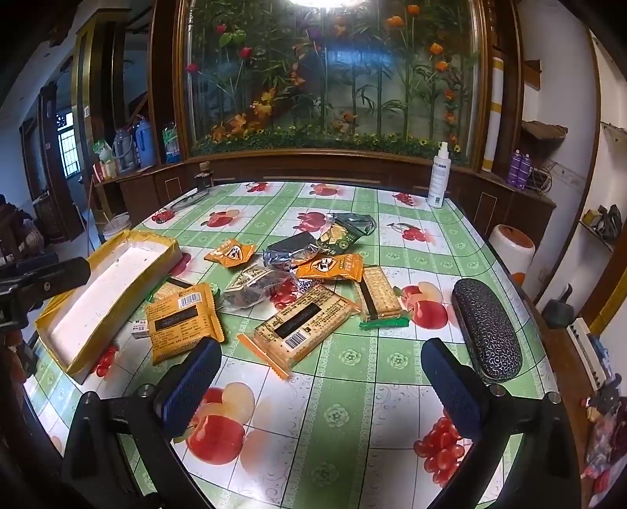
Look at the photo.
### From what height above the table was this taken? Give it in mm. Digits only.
219

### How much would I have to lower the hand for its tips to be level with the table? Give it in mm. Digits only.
110

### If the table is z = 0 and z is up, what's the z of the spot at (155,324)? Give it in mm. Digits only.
28

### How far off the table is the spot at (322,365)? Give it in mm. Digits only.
0

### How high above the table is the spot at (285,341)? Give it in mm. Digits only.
21

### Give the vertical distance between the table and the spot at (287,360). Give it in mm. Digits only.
17

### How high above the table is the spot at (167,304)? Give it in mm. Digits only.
34

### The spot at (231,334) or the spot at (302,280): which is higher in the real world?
spot at (302,280)

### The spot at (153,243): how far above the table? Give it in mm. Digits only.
22

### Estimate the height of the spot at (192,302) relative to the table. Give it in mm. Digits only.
35

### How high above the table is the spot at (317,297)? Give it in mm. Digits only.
20

